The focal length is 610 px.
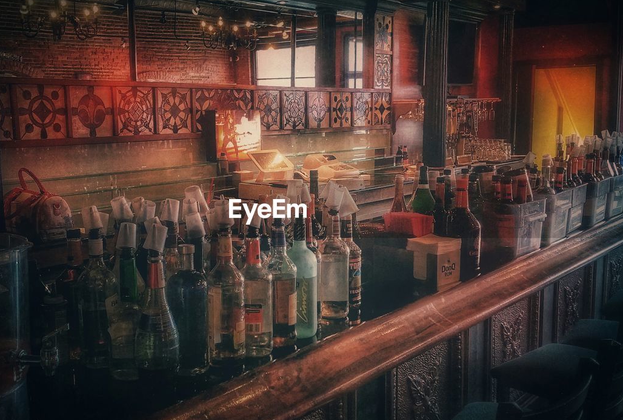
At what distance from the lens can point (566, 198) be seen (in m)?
2.55

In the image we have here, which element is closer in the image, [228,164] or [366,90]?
[228,164]

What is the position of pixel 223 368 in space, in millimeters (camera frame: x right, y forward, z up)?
(-188, 1316, -338)

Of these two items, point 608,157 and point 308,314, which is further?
point 608,157

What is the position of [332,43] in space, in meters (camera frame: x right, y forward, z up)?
(0.23, 6.81, 1.85)

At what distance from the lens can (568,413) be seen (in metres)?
1.18

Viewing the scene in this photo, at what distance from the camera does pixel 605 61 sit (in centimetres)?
786

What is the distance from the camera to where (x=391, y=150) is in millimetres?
7220

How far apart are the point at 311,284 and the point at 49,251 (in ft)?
4.77

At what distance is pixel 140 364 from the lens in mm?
1290

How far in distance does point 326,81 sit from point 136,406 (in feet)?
19.8

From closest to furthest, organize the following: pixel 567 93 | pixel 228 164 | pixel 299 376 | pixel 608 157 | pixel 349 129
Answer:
pixel 299 376
pixel 608 157
pixel 228 164
pixel 349 129
pixel 567 93

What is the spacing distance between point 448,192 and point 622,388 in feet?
2.61

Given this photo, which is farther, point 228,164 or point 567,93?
point 567,93

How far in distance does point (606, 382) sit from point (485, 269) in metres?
0.76

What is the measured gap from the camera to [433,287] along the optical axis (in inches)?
74.5

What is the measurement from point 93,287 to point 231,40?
27.5ft

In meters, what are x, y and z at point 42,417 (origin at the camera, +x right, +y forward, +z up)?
(-0.49, 1.14, -0.38)

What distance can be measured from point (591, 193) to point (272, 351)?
6.53 ft

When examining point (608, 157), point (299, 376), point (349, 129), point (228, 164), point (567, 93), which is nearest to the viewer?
point (299, 376)

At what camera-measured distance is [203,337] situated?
1318 millimetres

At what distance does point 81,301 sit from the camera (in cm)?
133

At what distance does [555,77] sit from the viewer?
27.1ft
